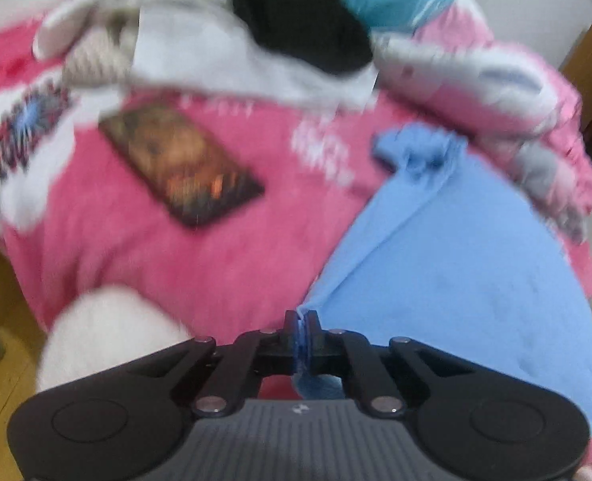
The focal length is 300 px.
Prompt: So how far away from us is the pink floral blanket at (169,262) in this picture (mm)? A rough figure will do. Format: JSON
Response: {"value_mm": 166}

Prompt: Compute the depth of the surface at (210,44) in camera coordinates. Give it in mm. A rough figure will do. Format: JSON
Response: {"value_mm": 262}

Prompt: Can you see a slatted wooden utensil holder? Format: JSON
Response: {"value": false}

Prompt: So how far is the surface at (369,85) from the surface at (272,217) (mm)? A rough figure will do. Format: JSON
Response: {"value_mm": 355}

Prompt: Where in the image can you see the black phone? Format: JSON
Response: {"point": [181, 167]}

